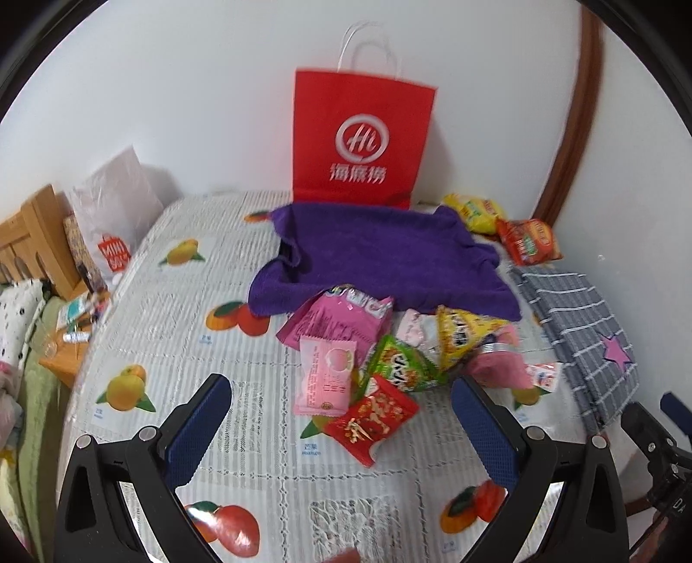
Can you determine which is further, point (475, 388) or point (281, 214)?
point (281, 214)

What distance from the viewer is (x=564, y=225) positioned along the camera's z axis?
0.54m

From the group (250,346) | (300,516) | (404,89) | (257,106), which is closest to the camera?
(300,516)

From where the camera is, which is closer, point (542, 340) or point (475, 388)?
point (475, 388)

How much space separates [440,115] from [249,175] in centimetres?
44.0

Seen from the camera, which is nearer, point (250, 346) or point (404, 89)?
point (250, 346)

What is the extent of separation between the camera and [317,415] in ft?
0.79

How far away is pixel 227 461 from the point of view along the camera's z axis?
19.4cm

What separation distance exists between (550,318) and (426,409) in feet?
0.91

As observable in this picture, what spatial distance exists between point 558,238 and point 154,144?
3.569 ft

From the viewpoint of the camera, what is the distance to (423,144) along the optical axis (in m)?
0.39

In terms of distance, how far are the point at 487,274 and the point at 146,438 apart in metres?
0.45

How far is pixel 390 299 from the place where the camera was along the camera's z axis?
30.0 cm

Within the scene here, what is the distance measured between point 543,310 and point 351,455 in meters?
0.38

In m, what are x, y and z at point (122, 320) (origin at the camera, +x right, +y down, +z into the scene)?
(-0.304, 0.028, 0.275)

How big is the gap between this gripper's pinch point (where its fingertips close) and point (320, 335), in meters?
0.13

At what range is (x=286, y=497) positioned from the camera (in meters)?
0.18

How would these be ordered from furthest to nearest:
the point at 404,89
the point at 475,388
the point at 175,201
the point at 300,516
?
the point at 175,201, the point at 404,89, the point at 300,516, the point at 475,388

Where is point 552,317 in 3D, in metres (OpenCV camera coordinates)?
(0.342, 0.028, 0.328)

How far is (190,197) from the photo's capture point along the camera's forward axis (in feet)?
1.65

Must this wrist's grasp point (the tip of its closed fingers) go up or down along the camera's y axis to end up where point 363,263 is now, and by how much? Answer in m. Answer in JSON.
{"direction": "up", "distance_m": 0.089}

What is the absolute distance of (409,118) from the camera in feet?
1.15

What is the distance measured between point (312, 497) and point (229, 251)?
35.6 centimetres

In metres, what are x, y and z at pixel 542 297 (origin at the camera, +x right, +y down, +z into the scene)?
(0.337, -0.004, 0.351)

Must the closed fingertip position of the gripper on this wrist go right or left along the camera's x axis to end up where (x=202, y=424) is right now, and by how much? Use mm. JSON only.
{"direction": "left", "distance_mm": 50}

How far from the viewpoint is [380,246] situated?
1.404 feet

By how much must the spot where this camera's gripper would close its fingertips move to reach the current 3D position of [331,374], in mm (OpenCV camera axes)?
(-9, 33, 107)
